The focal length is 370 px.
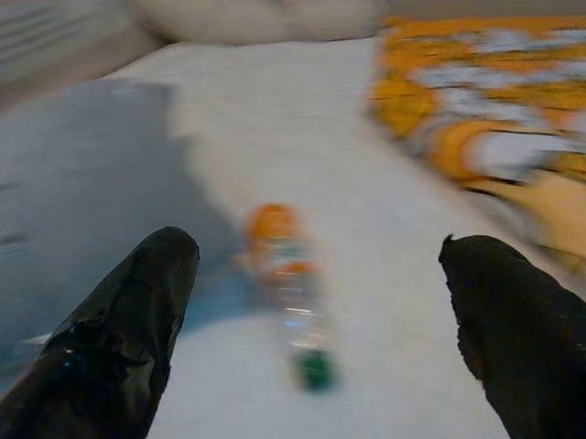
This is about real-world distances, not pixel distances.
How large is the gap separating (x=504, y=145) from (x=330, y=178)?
21.8 cm

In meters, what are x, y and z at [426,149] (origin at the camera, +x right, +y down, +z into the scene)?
(0.189, -0.096, 0.522)

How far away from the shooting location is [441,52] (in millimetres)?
892

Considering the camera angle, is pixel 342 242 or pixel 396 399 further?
pixel 342 242

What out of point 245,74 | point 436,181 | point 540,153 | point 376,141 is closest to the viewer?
point 540,153

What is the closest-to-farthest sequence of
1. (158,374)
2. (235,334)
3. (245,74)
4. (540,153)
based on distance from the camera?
1. (158,374)
2. (235,334)
3. (540,153)
4. (245,74)

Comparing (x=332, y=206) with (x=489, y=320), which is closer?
(x=489, y=320)

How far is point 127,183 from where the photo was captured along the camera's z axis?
32.5 centimetres

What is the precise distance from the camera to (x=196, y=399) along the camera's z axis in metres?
0.31

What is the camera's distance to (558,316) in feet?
0.21

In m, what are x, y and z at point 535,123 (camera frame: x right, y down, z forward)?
(0.376, -0.146, 0.578)

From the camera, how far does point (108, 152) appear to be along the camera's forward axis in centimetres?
34.9

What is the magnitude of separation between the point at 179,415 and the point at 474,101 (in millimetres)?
650

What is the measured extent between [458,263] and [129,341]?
0.245 ft

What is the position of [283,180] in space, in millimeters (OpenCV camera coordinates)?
(-8, -55, 544)

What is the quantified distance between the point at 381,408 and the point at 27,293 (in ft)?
0.91

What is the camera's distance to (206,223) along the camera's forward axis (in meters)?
0.32

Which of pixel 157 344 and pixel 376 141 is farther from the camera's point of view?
pixel 376 141

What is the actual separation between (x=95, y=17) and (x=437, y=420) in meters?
1.20

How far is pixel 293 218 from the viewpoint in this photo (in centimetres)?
39.5

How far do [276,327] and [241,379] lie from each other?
2.10 inches

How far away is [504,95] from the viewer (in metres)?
0.67

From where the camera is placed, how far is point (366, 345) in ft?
1.08
